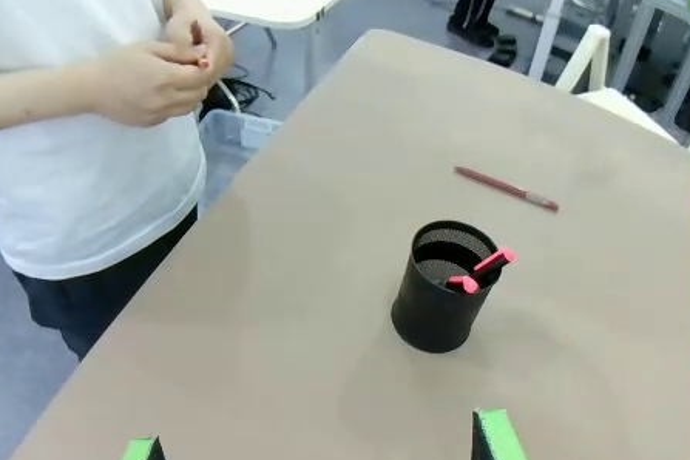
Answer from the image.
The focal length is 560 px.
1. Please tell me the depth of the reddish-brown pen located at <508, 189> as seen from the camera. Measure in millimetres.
675mm
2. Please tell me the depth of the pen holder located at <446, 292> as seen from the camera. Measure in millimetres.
461mm
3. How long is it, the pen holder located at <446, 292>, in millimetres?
126mm
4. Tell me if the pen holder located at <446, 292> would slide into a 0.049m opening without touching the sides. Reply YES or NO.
NO
